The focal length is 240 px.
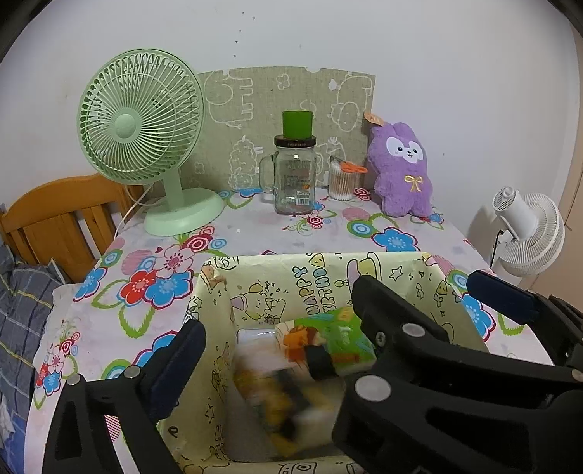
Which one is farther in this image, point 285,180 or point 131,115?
point 285,180

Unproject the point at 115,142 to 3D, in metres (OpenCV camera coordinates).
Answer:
(-0.246, -0.137, 0.247)

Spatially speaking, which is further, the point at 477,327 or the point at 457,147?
the point at 457,147

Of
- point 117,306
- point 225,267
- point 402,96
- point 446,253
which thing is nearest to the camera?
point 225,267

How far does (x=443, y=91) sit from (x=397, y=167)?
28.7 cm

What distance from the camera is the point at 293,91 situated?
1.444 feet

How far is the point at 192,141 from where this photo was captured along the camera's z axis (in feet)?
1.017

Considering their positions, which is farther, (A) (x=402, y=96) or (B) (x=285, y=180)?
(A) (x=402, y=96)

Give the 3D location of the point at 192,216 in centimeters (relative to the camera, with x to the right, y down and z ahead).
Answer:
(-17.9, -4.0, 40.6)

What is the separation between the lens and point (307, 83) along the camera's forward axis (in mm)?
430

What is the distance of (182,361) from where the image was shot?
8.2 centimetres

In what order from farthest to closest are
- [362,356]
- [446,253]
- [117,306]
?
1. [446,253]
2. [117,306]
3. [362,356]

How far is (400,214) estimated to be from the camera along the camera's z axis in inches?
17.12

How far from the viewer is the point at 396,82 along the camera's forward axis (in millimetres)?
423

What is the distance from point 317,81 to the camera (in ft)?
1.405

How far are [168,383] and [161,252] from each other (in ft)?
1.079

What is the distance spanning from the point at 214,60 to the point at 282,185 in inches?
12.59

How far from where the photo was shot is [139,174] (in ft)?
0.996

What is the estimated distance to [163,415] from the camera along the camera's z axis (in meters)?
0.060

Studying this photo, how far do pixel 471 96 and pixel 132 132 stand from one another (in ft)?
2.471

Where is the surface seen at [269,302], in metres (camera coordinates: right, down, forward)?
(-0.019, 0.056, 0.198)

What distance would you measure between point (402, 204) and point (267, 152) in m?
0.308

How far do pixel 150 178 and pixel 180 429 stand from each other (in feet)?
1.146
